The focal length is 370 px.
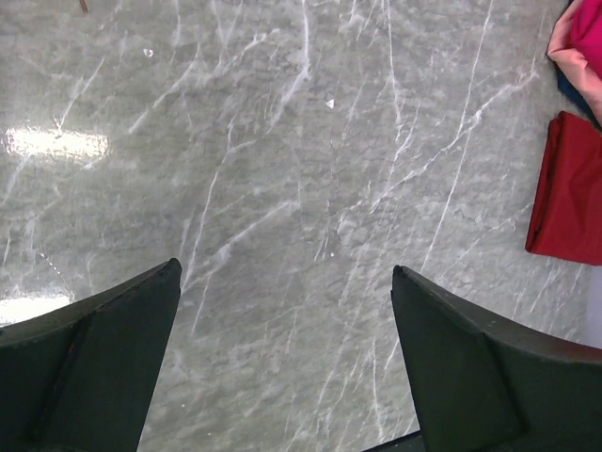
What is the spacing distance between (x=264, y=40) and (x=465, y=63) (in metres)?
0.278

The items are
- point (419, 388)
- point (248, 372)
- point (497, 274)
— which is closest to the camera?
point (419, 388)

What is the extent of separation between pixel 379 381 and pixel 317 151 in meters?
0.295

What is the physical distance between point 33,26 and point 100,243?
162 millimetres

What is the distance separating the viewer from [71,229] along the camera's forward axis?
0.936 feet

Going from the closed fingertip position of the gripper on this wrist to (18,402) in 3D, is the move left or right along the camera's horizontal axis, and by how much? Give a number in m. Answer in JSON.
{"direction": "left", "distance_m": 0.044}

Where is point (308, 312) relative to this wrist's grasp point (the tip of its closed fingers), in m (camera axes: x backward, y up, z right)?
(-0.249, -0.073, 0.016)

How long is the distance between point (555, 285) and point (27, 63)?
77.0 cm

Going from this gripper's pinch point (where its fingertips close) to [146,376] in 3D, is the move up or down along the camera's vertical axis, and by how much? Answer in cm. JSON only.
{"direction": "down", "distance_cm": 3.0}

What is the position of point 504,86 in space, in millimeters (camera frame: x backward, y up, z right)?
(-508, 198, 286)

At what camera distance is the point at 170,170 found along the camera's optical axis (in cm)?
31.5

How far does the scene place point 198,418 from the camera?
35.3 cm

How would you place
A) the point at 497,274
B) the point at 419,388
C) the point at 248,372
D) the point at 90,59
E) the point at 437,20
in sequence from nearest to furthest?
the point at 419,388, the point at 90,59, the point at 248,372, the point at 437,20, the point at 497,274

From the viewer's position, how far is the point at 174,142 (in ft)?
1.029

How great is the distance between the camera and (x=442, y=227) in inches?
18.95

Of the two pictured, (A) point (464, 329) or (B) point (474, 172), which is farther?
(B) point (474, 172)

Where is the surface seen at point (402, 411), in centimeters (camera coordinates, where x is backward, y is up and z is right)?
(-48.6, -24.3, 13.6)

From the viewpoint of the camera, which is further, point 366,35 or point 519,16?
point 519,16

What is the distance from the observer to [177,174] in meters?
0.318

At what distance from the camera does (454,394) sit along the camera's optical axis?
88 millimetres

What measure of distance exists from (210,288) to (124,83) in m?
0.188

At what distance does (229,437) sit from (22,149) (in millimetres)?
318

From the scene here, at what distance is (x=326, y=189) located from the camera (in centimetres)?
39.1

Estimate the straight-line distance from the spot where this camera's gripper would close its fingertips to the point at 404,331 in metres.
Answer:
0.051

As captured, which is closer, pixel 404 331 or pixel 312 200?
pixel 404 331

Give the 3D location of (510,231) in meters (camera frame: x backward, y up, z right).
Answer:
(-0.552, -0.004, 0.318)

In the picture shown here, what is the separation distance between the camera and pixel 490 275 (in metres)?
0.542
